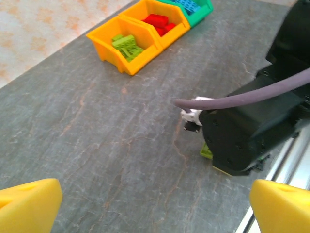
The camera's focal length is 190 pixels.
Please compare point 70,26 and point 58,109 and say which is nearer to the camera.
=> point 58,109
Which one is farther, camera-wise: point 58,153 or point 21,213?
=> point 58,153
Give me the range from the camera to point 187,95. (in inches) No need to be exact. Spell it out.
=> eighteen inches
Is point 62,82 at a shallower depth than point 150,125?
=> no
From point 150,125, how far is point 58,109 (inches)? No need to be exact. Spell it out.
=> ten inches
